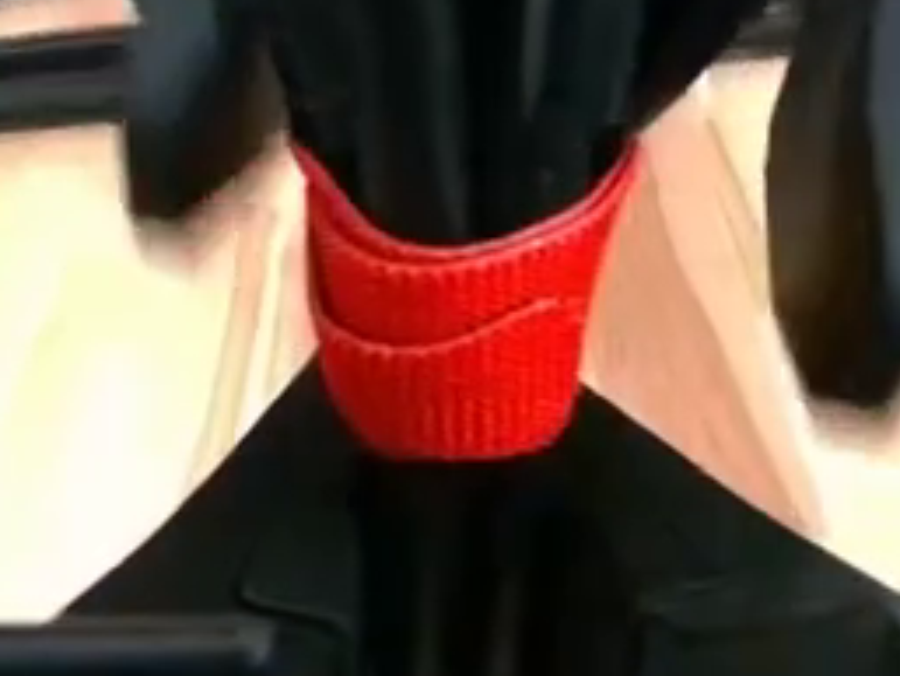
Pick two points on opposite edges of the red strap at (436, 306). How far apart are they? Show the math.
True size ≈ 1.8 cm
Edges: (313, 306), (590, 306)
Apparent size = 590 - 313 = 277 px
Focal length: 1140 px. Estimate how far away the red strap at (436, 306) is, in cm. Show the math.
Depth = focal length * true size / apparent size = 1140 * 1.8 / 277 = 7.4 cm
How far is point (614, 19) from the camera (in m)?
0.069
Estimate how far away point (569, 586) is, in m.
0.069
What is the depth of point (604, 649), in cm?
6.3
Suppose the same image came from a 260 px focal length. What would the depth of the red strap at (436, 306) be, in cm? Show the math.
Depth = focal length * true size / apparent size = 260 * 1.8 / 277 = 1.7 cm
